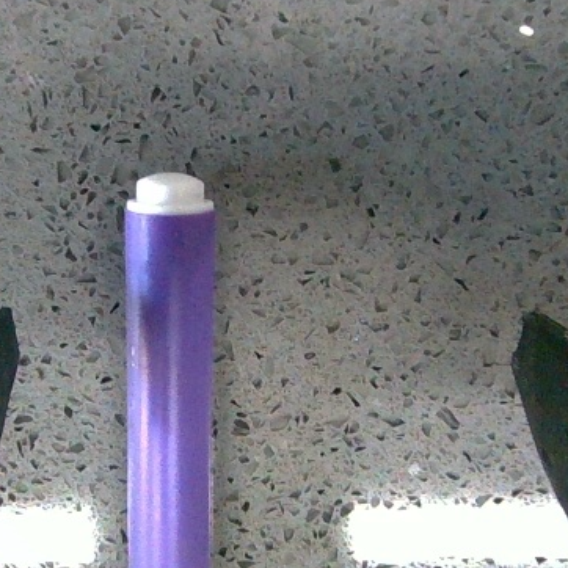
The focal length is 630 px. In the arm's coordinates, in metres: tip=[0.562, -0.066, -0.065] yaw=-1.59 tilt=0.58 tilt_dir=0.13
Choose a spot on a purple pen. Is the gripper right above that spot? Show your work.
Purple pen: at (170, 243)
Going straight down, the gripper lands at: (258, 325)
Error right in the image ≈ -0.015 m
Error up in the image ≈ 0.015 m
Image right, in the arm's axes = (cos(yaw), sin(yaw)) = (cos(-1.59), sin(-1.59)) = (-0.019, -1.000)
Image up, in the arm's axes = (-sin(yaw), cos(yaw)) = (1.000, -0.019)
Move = error right × image right + error up × image up = -0.015 × (-0.019, -1.000) + 0.015 × (1.000, -0.019) = (0.015, 0.015) m
Goal = tip + move = (0.562, -0.066) + (0.015, 0.015) = (0.577, -0.051) m
Length of the move = √(0.015² + 0.015²) = 0.021 m
Lined up (within 0.02 m)? 0.021 ≥ 0.02, so no
